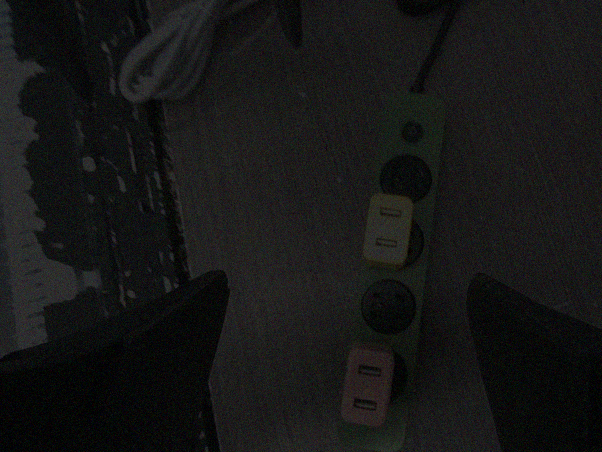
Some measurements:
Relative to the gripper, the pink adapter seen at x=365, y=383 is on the right.
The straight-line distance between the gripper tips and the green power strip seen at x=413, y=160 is 165mm.
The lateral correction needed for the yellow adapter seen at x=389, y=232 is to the right.
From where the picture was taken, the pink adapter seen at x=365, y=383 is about 226mm away.
